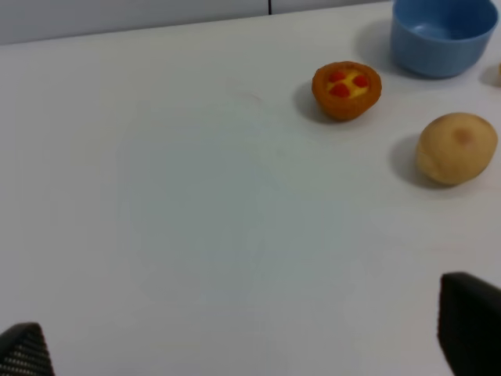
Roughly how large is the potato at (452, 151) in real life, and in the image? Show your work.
Real span ≈ 6.7 cm
Edge pixels: (438, 181), (471, 115)
Span in the image = √((471 - 438)² + (181 - 115)²) = 74 px
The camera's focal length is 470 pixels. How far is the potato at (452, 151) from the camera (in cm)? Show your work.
Distance = focal length × real span / span in the image = 470 × 6.7 / 74 = 42.6 cm
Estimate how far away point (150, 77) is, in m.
0.595
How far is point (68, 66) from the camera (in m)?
0.618
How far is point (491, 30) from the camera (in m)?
0.509
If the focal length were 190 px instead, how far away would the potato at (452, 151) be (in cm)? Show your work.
Distance = focal length × real span / span in the image = 190 × 6.7 / 74 = 17.2 cm
